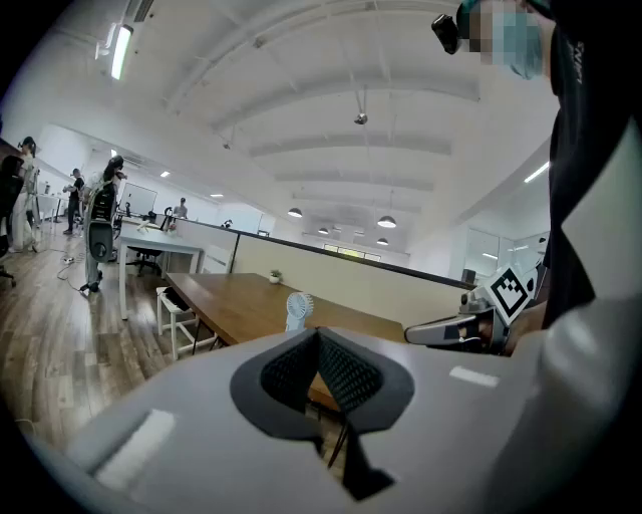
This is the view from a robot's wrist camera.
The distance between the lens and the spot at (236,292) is 23.8 inches.
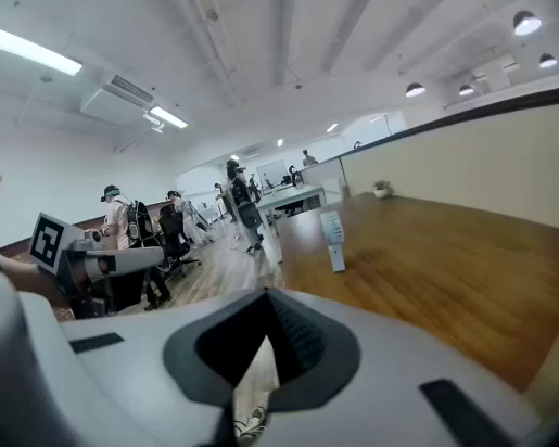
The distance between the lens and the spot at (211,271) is 93.4 inches.
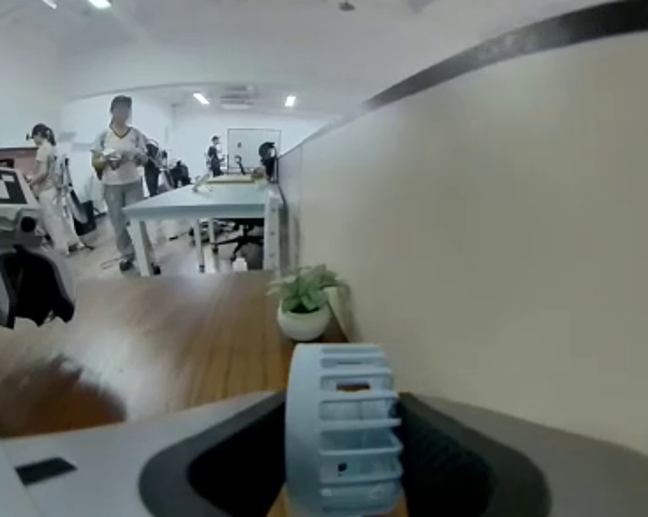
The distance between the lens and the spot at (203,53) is 123.8 inches.
